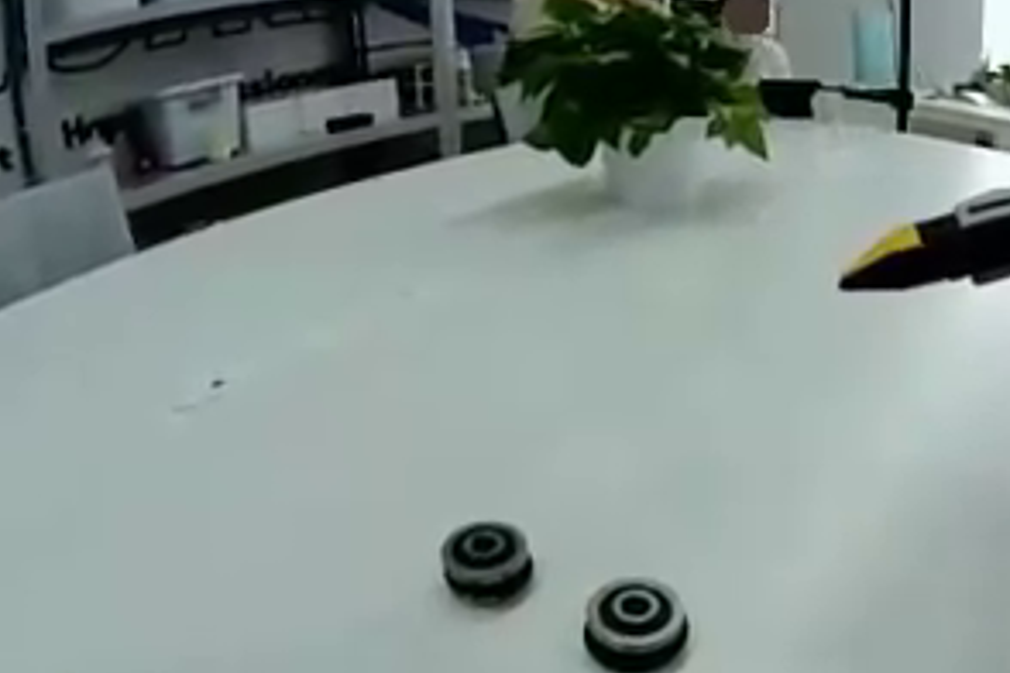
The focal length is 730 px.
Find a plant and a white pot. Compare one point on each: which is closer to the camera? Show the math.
Plant: at (613, 73), depth ≈ 84.5 cm
White pot: at (661, 183), depth ≈ 94.3 cm
Compare the depths: 84.5 < 94.3
Closer to the camera: plant
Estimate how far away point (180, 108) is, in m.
1.89
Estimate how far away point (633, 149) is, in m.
0.90
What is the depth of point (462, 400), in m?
0.51
